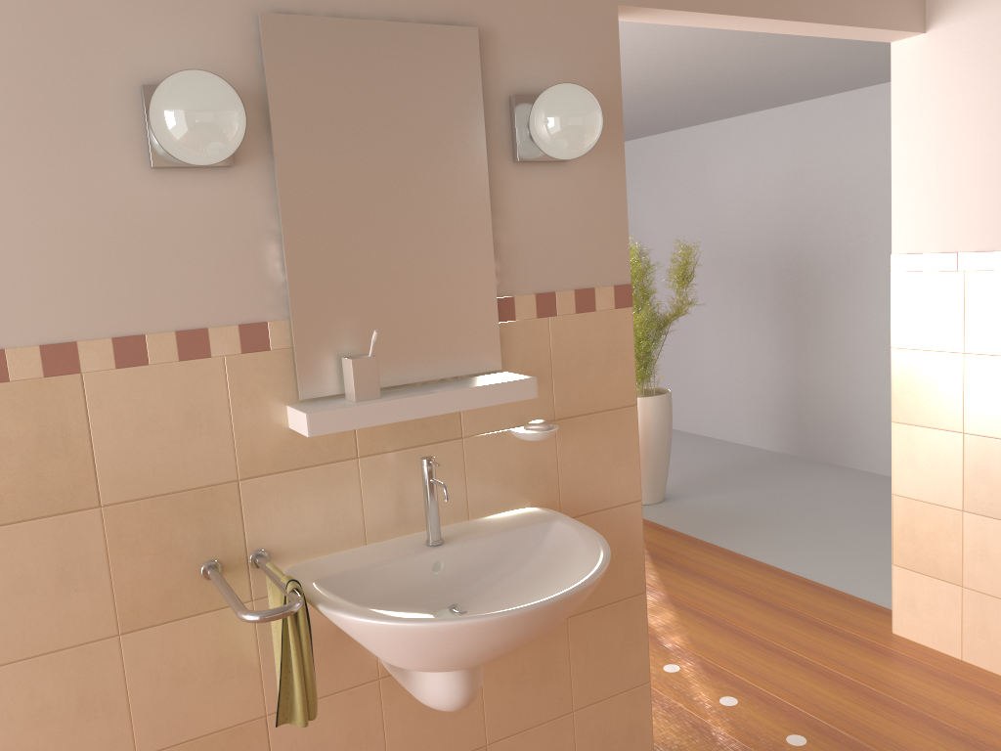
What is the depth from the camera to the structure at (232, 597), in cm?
170.2
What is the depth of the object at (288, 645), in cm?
174.4
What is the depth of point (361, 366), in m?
1.83
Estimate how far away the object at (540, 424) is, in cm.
214.3
